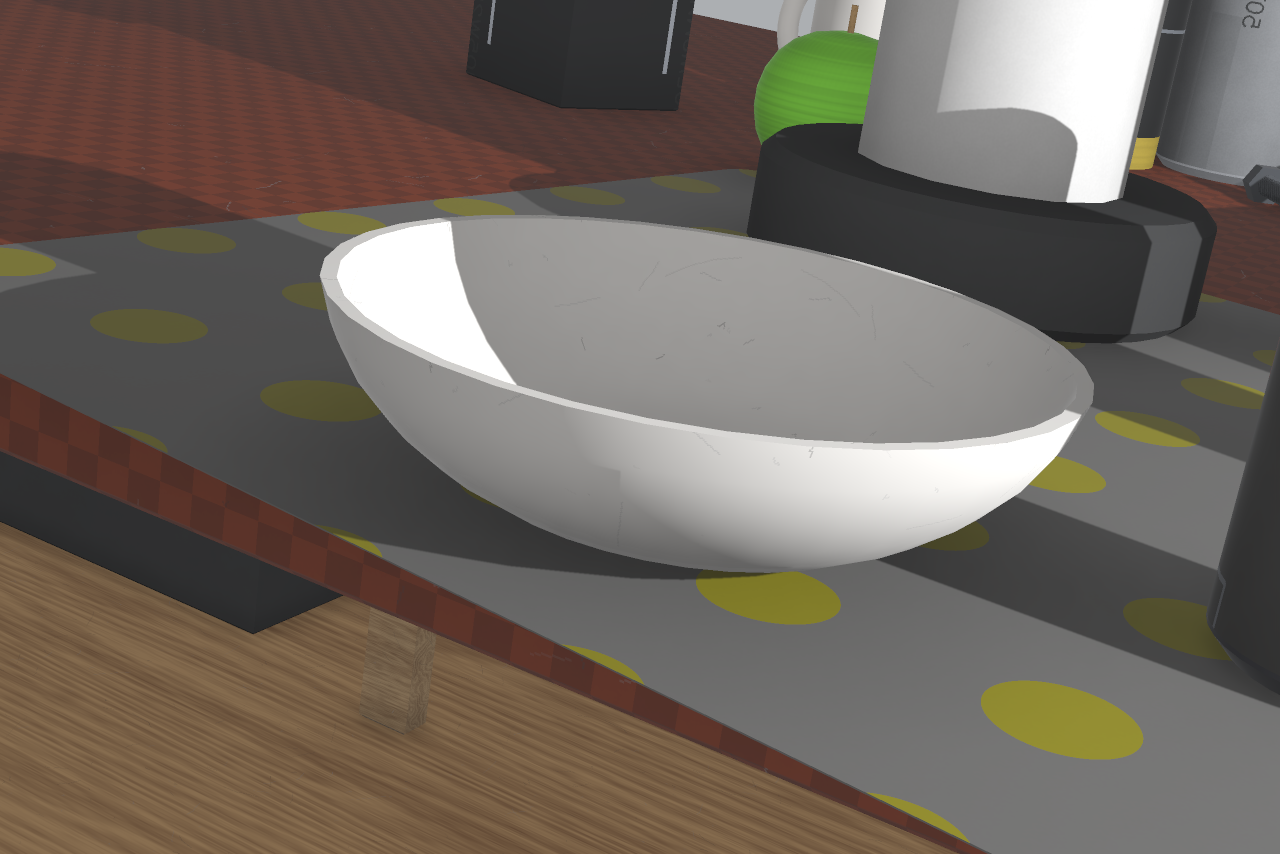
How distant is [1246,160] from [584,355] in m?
0.56

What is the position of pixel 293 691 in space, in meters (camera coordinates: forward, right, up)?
(1.943, -0.366, -0.279)

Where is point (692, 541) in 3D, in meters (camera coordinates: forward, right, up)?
(0.296, 0.008, -0.018)

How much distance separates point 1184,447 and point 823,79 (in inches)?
10.50

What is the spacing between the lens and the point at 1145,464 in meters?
0.43

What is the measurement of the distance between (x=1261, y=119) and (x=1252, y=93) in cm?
1.3

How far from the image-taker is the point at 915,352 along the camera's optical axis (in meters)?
0.39

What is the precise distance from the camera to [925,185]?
532 millimetres

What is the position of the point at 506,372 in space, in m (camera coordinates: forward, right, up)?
(0.384, -0.028, 0.011)

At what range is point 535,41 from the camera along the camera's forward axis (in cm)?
79.5

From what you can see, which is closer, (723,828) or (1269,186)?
(1269,186)

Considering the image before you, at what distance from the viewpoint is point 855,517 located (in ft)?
0.96

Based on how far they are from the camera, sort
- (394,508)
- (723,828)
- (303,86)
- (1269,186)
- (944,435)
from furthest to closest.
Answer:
(723,828), (1269,186), (303,86), (944,435), (394,508)

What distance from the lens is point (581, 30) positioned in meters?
0.78

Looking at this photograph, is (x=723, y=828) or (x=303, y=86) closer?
(x=303, y=86)

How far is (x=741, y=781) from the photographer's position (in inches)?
74.86

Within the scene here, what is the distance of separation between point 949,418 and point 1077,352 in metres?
0.15

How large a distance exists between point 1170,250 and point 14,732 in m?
1.51

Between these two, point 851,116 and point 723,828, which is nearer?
point 851,116

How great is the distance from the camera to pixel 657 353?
403mm

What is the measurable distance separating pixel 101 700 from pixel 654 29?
50.40 inches

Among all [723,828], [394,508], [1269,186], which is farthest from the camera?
[723,828]

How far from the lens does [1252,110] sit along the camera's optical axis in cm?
84.9
